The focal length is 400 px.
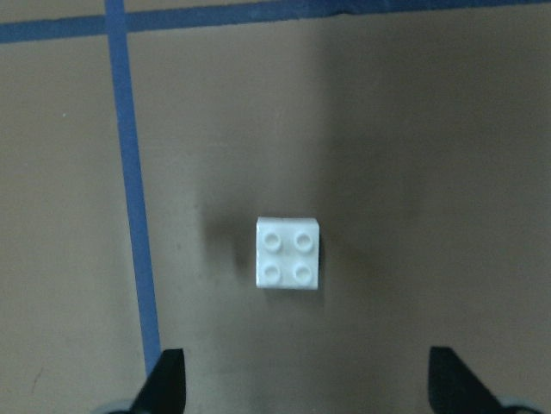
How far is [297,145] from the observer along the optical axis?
19.2 cm

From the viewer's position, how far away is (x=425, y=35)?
0.613 feet

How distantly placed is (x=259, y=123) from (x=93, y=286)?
0.382 feet

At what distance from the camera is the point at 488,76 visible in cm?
18.8

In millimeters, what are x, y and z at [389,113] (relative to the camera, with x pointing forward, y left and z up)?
(190, -53, 44)

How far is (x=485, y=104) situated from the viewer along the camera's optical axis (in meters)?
0.189

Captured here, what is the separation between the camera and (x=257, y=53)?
189mm

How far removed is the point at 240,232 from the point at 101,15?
0.123 m

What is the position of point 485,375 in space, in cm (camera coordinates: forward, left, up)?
(19.9, -10.3, -8.5)

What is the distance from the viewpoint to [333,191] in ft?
0.636

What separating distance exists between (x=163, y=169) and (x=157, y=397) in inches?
4.38

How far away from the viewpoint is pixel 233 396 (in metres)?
0.203

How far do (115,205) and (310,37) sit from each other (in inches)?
4.90

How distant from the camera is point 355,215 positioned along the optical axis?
0.194 m

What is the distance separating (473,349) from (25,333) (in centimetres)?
22.7

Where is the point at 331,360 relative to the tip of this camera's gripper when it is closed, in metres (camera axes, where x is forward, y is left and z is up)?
(0.040, -0.015, -0.019)

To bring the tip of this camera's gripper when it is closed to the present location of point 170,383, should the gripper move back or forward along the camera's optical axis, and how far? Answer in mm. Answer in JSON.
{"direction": "back", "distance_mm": 36}

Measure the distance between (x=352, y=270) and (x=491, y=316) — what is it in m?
0.073

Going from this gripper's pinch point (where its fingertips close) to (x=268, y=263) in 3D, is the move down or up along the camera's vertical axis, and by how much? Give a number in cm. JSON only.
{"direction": "up", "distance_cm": 3.2}

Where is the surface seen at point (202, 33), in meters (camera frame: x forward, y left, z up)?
(0.189, 0.036, 0.082)

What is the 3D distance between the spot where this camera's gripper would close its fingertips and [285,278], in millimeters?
38

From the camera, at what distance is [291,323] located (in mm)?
199
